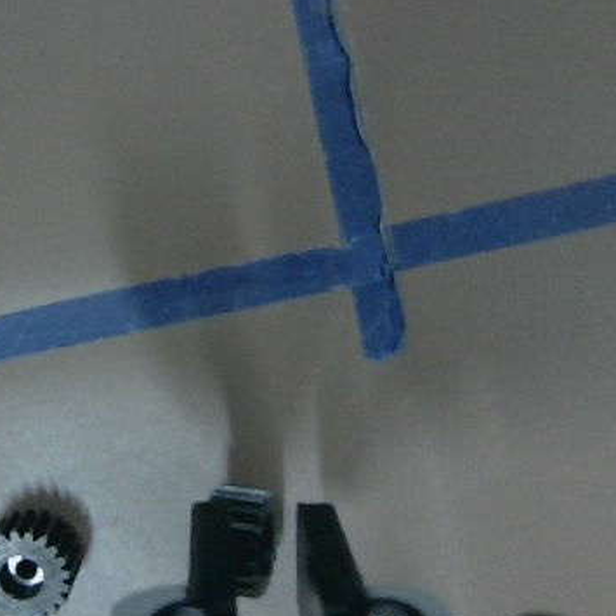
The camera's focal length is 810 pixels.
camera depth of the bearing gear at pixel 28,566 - 18 cm
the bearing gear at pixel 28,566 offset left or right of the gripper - left: 5 cm
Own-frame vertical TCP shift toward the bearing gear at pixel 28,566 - down
